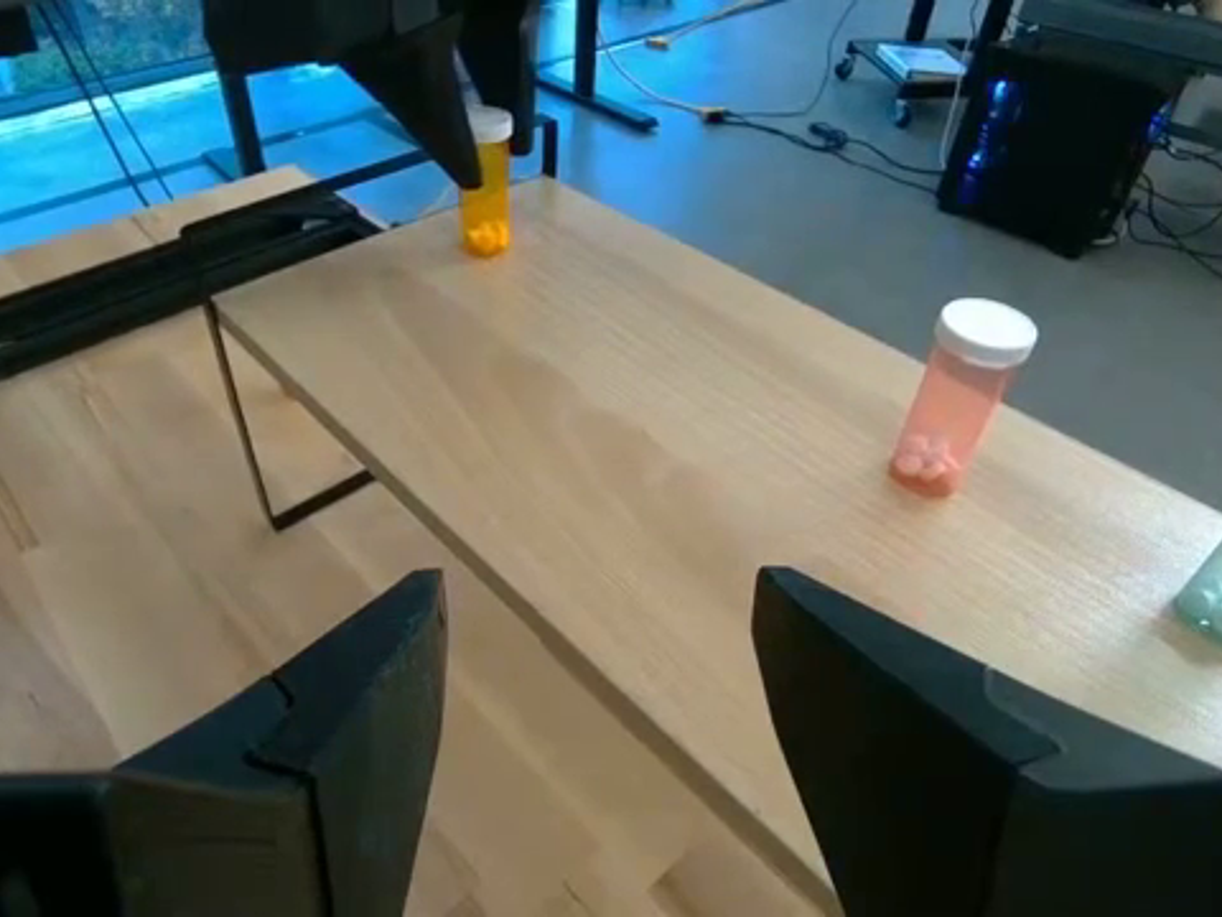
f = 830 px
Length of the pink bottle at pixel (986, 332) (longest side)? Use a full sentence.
Lengthwise, the pink bottle at pixel (986, 332) comes in at around 6.5 centimeters.
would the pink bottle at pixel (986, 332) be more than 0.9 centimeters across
Yes
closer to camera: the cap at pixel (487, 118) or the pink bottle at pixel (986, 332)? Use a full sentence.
Depth-wise, of the cap at pixel (487, 118) and the pink bottle at pixel (986, 332), the nearer is the pink bottle.
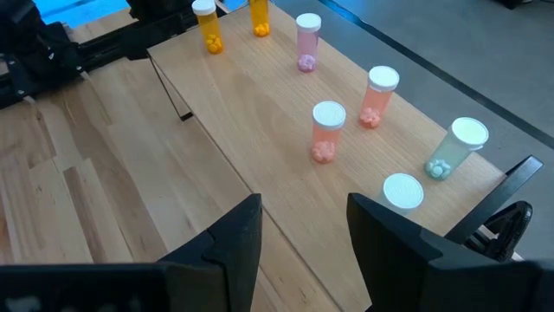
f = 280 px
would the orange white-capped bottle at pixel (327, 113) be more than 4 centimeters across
No
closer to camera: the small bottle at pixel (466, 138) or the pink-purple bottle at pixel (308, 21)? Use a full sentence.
Depth-wise, of the small bottle at pixel (466, 138) and the pink-purple bottle at pixel (308, 21), the nearer is the small bottle.
